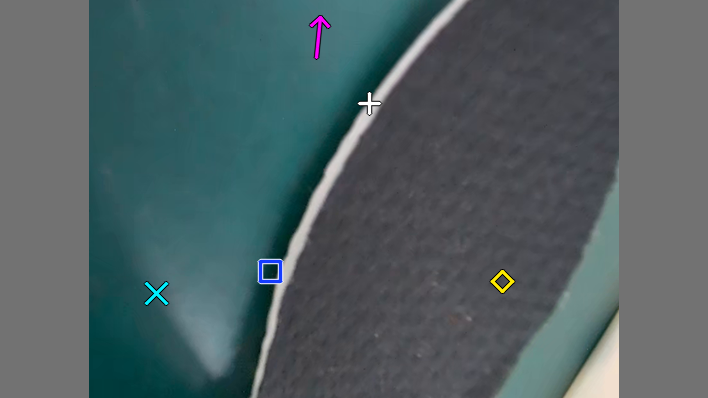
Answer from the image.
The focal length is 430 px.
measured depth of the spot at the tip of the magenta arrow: 78 millimetres.
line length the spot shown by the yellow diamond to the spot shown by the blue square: 67 millimetres.
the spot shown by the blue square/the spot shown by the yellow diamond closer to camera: The spot shown by the blue square.
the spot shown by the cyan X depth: 67 millimetres.
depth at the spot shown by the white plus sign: 90 millimetres.
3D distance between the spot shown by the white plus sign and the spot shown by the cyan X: 53 millimetres.
